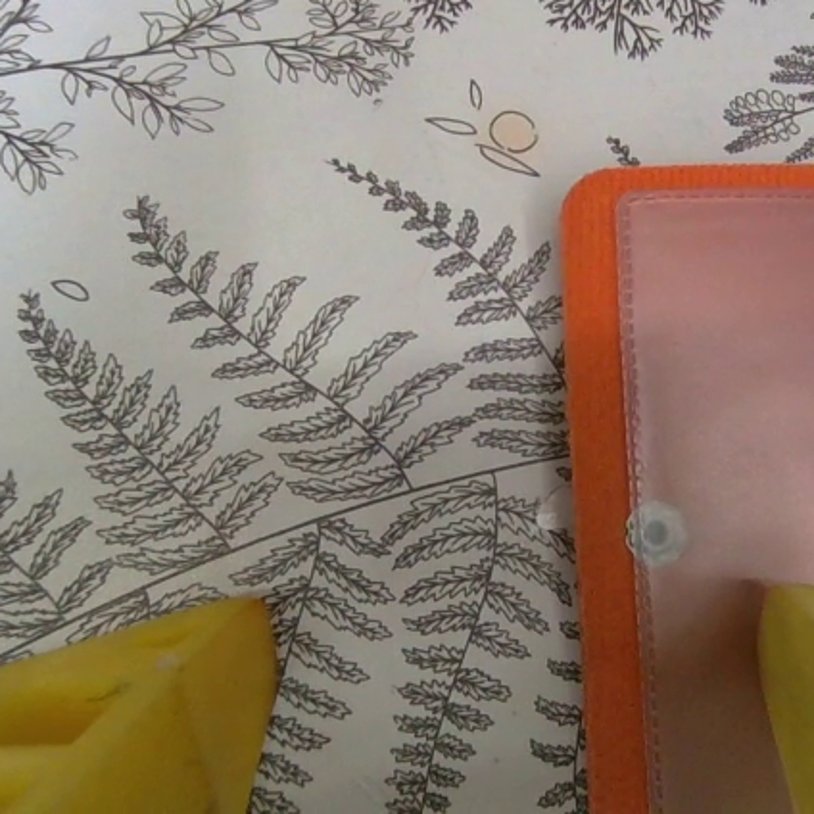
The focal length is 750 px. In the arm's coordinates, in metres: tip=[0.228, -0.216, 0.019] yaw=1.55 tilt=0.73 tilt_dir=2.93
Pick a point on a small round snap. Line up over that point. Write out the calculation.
Small round snap: at (657, 532)
Where the gripper would land: (507, 623)
Error right in the picture ≈ 0.019 m
Error up in the picture ≈ 0.011 m
Picture right, in the arm's axes = (cos(yaw), sin(yaw)) = (cos(1.55), sin(1.55)) = (0.021, 1.000)
Picture up, in the arm's axes = (-sin(yaw), cos(yaw)) = (-1.000, 0.021)
Move = error right × picture right + error up × picture up = 0.019 × (0.021, 1.000) + 0.011 × (-1.000, 0.021) = (-0.011, 0.019) m
New position = tip + move = (0.228, -0.216) + (-0.011, 0.019) = (0.217, -0.197) m
Distance to move = √((-0.011)² + 0.019²) = 0.022 m
Already lined up (within 0.02 m)? 0.022 ≥ 0.02, so no
